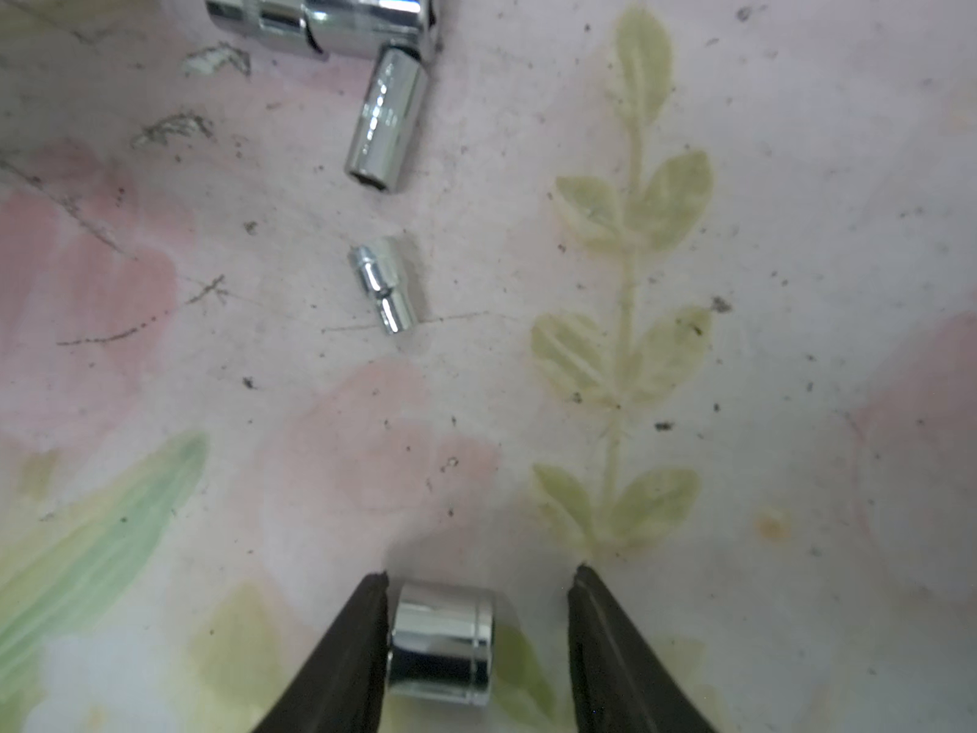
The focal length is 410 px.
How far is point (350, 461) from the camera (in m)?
0.10
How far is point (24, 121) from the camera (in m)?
0.10
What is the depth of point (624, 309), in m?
0.10
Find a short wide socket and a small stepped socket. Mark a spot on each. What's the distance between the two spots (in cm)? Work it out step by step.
Short wide socket: at (442, 640), depth ≈ 8.7 cm
Small stepped socket: at (383, 288), depth ≈ 9.5 cm
Gap in the image plane ≈ 7.2 cm
Depth gap = 9.5 - 8.7 = 0.8 cm
Distance = √(gap in the image plane² + depth gap²) = √(7.2² + 0.8²) = 7.2 cm
